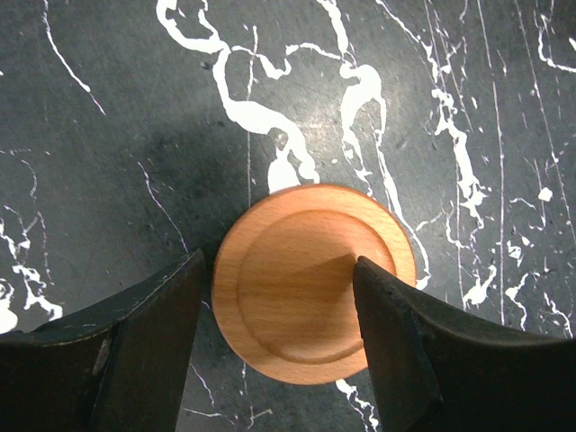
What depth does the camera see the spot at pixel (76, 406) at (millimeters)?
The camera is 62 millimeters from the spot at pixel (76, 406).
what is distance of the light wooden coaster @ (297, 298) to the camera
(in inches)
Roughly 6.0 inches from the viewpoint.
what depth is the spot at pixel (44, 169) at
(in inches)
Depth: 5.5 inches.
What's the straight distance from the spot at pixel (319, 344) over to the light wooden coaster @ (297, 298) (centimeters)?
Around 2.4 centimeters, point to point.
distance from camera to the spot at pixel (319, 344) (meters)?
The depth is 0.157 meters.
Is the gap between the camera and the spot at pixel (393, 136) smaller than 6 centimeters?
No
